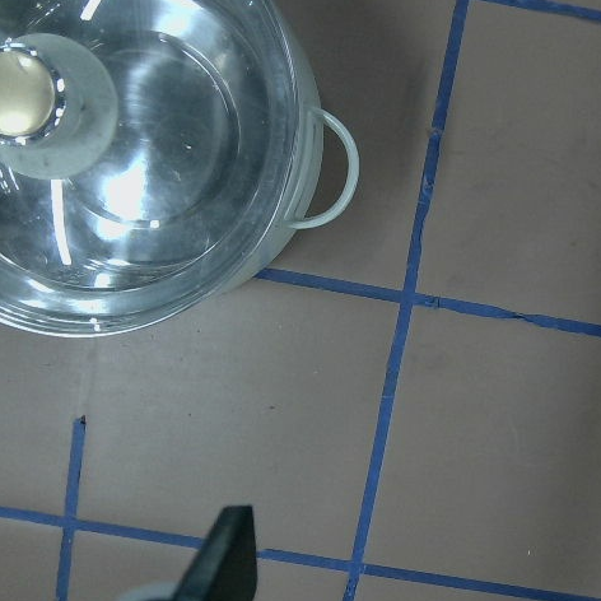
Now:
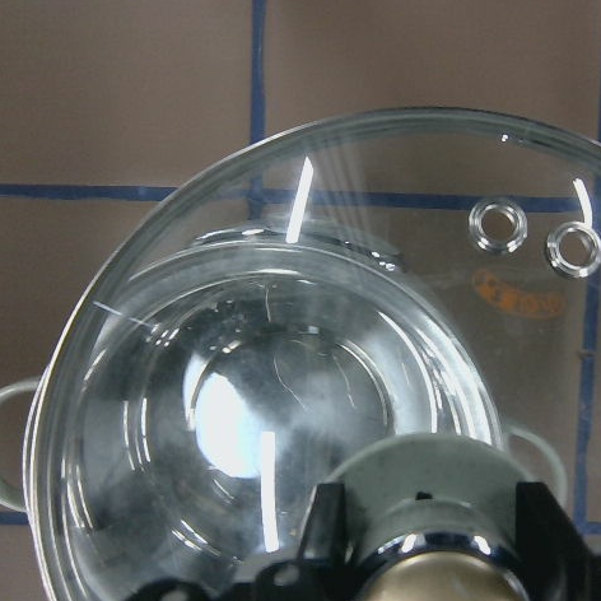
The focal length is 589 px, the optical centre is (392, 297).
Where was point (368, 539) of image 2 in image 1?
out of view
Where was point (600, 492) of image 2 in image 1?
[429, 266]
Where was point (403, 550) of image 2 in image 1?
out of view
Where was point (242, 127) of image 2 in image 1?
out of view
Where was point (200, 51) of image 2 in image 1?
out of view
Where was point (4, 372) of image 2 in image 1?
out of view
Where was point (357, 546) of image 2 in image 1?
moved
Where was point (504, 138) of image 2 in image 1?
out of view
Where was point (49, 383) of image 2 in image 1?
out of view
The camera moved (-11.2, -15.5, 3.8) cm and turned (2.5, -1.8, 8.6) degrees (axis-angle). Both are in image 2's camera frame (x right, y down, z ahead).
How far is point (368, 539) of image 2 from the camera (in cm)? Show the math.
Same point in image 1: out of view, so can't triangulate
Depth by eye ≈ 14.3 cm
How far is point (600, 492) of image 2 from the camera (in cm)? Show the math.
Same point in image 1: (429, 266)
Lens distortion: small
Corrected for the turn = (429, 266) rotated by (-2.5, 1.8, -8.6) degrees = (444, 285)
Disparity in y = 285 - 492 = -207 px
Pixels from centre = 285 - 297 = -12 px
Depth = (focal length * move down - pixels from centre * move ahead) / disparity = (589 * (-15.5) - (-12) * 3.8) / (-207) = (-9129.5 - (-45.6)) / (-207) = -9083.9 / (-207) = 43.9 cm
